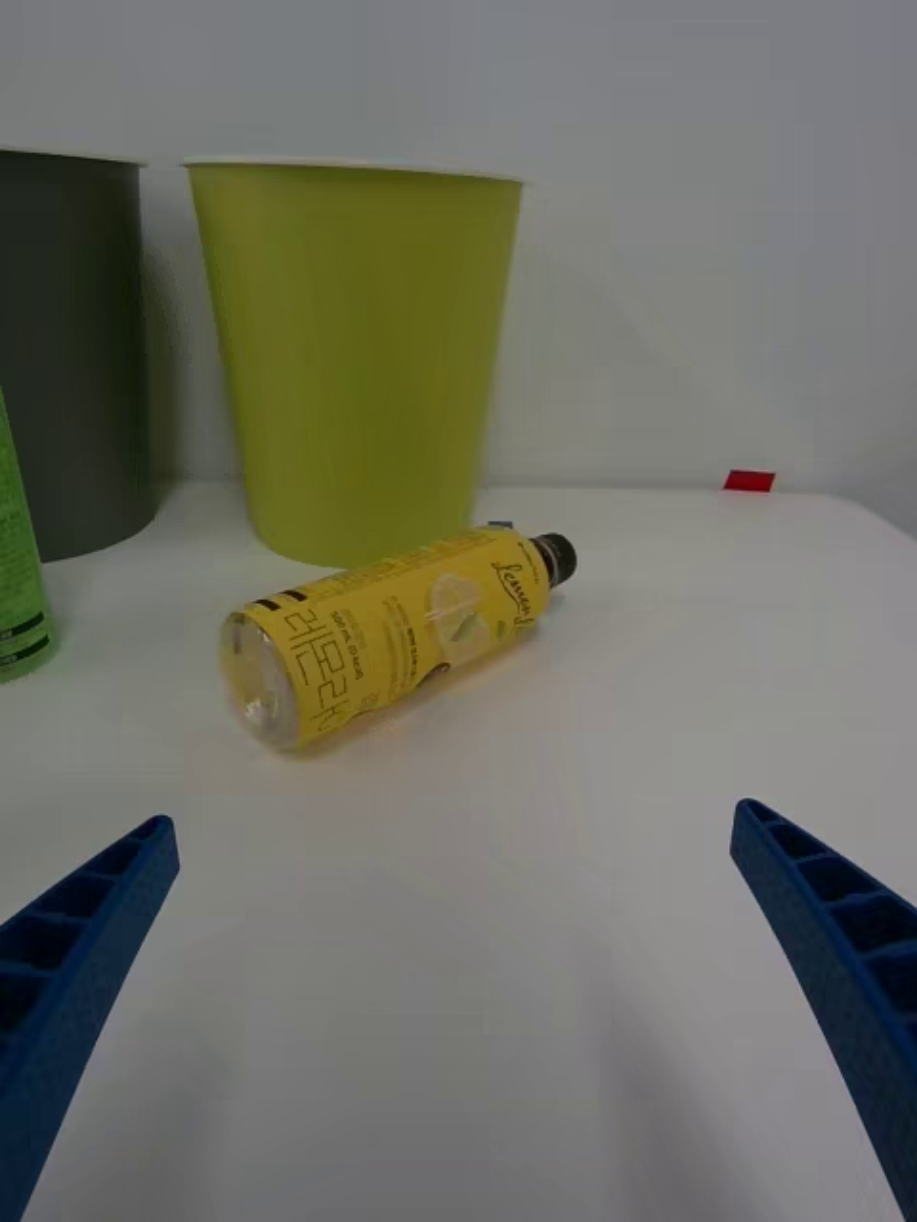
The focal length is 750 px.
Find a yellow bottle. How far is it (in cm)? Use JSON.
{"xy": [304, 663], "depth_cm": 29.4}
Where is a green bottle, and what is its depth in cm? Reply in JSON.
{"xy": [27, 634], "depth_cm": 35.8}
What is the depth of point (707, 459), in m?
0.659
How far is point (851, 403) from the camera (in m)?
0.641
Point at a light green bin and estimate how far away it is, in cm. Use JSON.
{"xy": [358, 346], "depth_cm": 41.1}
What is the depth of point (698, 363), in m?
0.614
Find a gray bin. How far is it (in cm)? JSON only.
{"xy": [71, 316], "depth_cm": 42.2}
